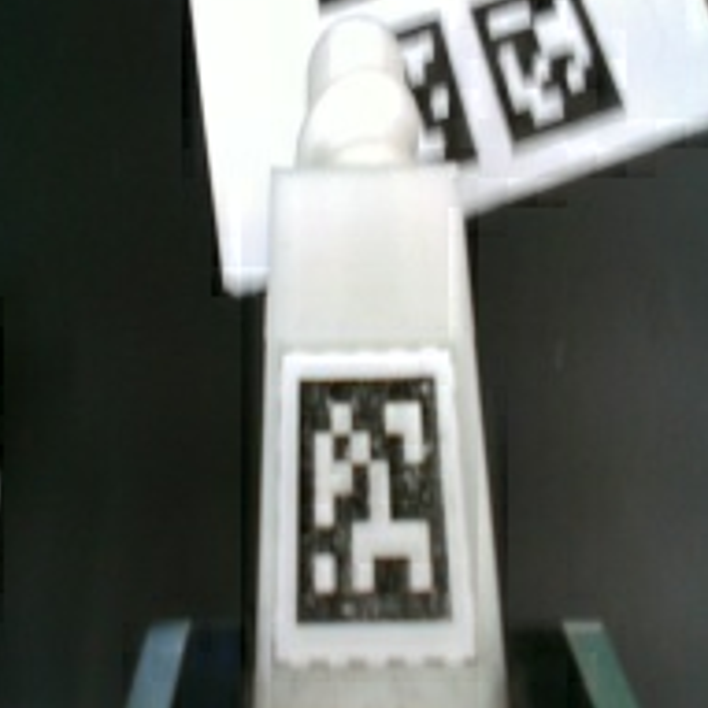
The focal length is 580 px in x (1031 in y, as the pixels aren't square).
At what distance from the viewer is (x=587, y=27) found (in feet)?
0.82

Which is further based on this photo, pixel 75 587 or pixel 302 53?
pixel 302 53

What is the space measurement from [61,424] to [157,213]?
0.179ft

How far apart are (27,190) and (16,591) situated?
0.291 feet

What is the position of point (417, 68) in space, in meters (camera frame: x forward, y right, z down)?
(0.240, 0.026, -0.066)

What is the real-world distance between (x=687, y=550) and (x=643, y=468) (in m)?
0.02

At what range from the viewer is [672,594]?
18.0cm

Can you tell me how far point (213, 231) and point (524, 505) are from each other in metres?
0.12

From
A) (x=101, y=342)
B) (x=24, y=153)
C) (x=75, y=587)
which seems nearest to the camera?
(x=75, y=587)

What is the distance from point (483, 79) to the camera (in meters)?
0.24

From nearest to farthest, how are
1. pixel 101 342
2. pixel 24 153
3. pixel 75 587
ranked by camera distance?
pixel 75 587 < pixel 101 342 < pixel 24 153

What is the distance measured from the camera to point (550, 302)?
0.685 feet

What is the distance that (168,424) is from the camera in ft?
0.62

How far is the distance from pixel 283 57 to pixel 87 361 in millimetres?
103

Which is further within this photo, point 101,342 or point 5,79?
point 5,79

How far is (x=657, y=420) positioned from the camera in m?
0.20

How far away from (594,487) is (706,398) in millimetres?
45

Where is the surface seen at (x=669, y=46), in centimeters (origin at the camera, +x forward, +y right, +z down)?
(24.7, 13.0, -7.2)

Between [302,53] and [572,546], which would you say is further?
[302,53]

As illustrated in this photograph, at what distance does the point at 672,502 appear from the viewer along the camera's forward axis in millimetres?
189

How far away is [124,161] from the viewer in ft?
0.73

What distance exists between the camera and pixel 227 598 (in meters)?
0.17

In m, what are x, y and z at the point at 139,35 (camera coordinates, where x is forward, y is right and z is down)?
(0.241, -0.089, -0.075)
